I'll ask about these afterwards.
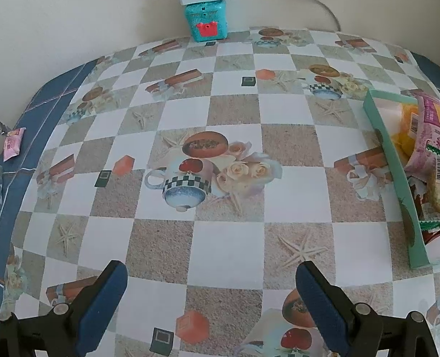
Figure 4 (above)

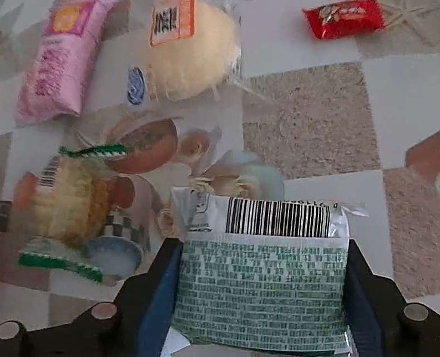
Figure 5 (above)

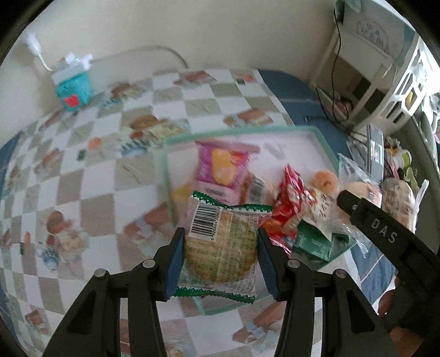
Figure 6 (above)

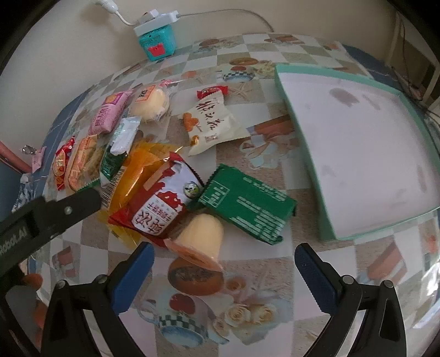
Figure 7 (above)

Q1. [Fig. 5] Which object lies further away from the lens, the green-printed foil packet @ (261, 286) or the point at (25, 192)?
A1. point at (25, 192)

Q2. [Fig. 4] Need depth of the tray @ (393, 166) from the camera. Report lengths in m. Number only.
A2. 0.194

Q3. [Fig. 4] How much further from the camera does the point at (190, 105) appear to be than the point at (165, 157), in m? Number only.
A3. 0.041

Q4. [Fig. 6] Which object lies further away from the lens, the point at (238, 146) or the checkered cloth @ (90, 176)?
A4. checkered cloth @ (90, 176)

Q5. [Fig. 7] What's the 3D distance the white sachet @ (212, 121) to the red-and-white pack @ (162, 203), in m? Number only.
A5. 0.102

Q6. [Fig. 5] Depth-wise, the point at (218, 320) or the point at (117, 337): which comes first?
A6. point at (117, 337)

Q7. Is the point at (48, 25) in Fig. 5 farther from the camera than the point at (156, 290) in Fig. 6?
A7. yes

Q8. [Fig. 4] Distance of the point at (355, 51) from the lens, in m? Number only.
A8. 0.343

